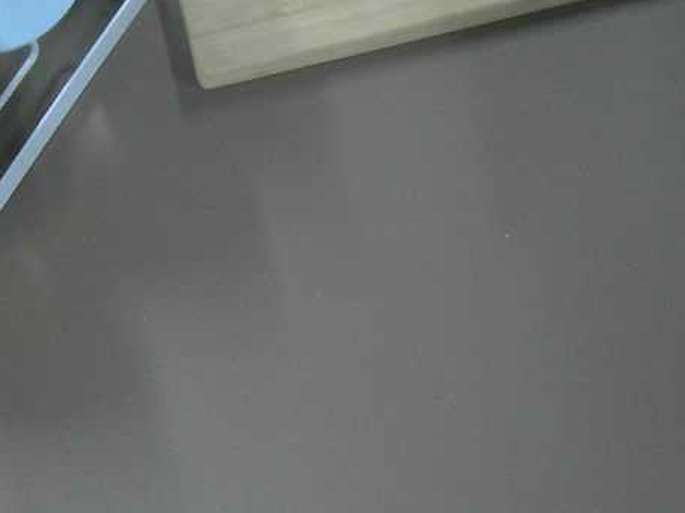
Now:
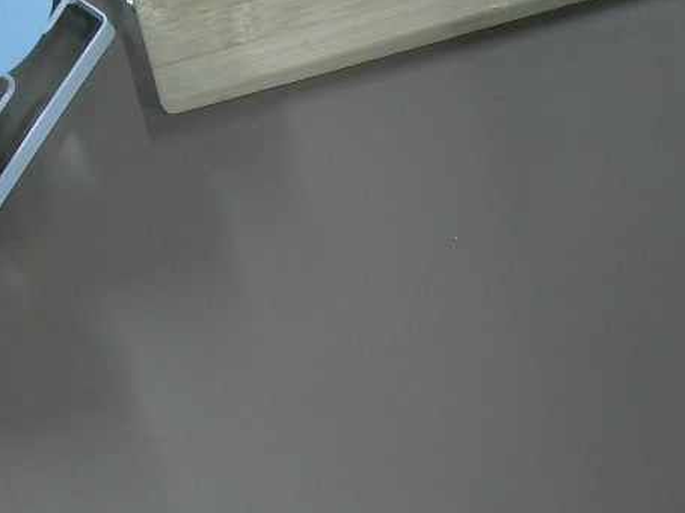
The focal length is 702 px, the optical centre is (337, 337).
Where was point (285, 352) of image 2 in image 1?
[323, 351]
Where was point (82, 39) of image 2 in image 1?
[111, 1]
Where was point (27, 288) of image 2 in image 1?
[47, 274]
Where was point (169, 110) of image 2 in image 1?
[205, 85]
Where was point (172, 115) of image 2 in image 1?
[208, 91]
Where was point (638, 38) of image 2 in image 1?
out of view
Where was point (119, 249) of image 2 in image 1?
[147, 235]
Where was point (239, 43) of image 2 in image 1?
[284, 13]
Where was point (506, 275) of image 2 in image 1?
[561, 276]
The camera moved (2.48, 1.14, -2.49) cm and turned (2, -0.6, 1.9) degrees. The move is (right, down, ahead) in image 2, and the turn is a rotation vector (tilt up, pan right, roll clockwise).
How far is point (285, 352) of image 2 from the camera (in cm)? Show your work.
Same point in image 1: (323, 351)
Lens distortion: small
With the camera's turn undone = (323, 351) rotated by (-2, 0.6, -1.9) degrees = (331, 376)
Parallax in x = 331 - 285 = 46 px
Pixels from centre = 331 - 337 = -6 px
Depth = (focal length × move right - pixels from centre × move ahead) / parallax = (702 × 2.48 - (-6) × (-2.49)) / 46 = (1740.96 - 14.94) / 46 = 1726.02 / 46 = 37.5 cm
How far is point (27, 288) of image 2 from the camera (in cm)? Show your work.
Same point in image 1: (47, 274)
Lens distortion: small
With the camera's turn undone = (47, 274) rotated by (-2, 0.6, -1.9) degrees = (55, 308)
Parallax in x = 55 - 27 = 28 px
Pixels from centre = 55 - 337 = -282 px
Depth = (focal length × move right - pixels from centre × move ahead) / parallax = (702 × 2.48 - (-282) × (-2.49)) / 28 = (1740.96 - 702.18) / 28 = 1038.78 / 28 = 37.1 cm
